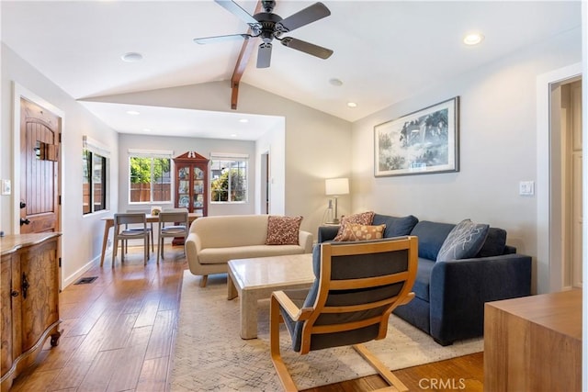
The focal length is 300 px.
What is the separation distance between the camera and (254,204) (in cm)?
720

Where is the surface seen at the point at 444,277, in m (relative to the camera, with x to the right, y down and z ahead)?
(1.05, 0.57, 2.06)

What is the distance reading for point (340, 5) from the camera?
8.20 feet

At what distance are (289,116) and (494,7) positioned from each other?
3.10 meters

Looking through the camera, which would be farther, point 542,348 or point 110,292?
point 110,292

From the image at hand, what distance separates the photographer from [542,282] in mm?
2432

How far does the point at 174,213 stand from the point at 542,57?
490cm

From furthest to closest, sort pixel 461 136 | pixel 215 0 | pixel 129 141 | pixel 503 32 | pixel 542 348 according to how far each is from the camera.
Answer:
pixel 129 141, pixel 461 136, pixel 503 32, pixel 215 0, pixel 542 348

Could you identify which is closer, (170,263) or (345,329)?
(345,329)

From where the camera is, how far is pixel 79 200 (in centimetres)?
399

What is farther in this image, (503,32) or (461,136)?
(461,136)

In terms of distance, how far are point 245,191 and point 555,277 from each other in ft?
19.4

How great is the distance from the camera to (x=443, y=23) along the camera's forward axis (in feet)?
8.01

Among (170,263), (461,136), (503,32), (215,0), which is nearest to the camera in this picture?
(215,0)

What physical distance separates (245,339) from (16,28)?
289 centimetres

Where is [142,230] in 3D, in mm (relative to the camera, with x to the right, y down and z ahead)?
(-2526, 584, 4934)

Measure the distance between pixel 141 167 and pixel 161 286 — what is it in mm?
3831

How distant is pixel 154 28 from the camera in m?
2.62

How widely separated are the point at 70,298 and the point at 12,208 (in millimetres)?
1127

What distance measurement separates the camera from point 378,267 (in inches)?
58.5

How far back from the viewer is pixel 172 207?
21.3ft

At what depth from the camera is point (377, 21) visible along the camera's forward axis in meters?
2.61

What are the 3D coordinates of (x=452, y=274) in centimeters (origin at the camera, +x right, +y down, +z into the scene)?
(111, 55, 207)
